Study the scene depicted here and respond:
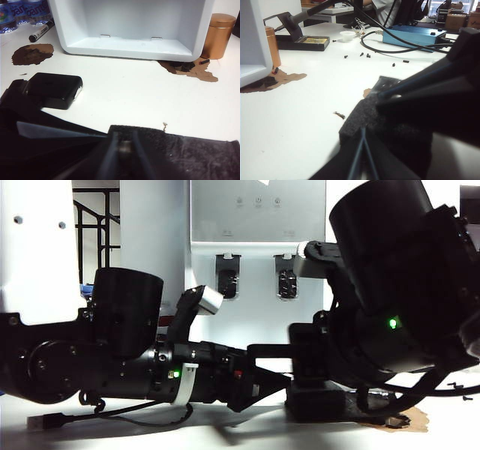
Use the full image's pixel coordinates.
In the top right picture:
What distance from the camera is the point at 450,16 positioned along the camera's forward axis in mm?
3367

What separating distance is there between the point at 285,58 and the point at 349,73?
14.7 cm

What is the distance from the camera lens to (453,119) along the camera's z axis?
0.084 m

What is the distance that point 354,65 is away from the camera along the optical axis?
31.4cm

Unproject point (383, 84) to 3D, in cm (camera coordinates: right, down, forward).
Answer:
(2.0, -0.7, 17.3)

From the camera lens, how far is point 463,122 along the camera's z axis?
0.082 m

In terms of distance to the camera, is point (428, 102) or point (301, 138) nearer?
point (428, 102)

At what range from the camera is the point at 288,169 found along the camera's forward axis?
131 mm

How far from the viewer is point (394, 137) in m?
0.115

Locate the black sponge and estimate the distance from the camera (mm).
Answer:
(363, 119), 127 mm

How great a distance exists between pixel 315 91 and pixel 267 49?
0.315 ft

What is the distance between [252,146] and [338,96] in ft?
0.336

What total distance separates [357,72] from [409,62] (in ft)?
0.366

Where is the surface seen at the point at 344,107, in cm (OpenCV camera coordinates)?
(-2.2, 2.0, 19.6)

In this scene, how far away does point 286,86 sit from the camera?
0.795ft

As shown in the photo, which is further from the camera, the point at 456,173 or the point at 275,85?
the point at 275,85

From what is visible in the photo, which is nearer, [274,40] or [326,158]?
[326,158]

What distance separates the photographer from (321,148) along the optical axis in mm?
145
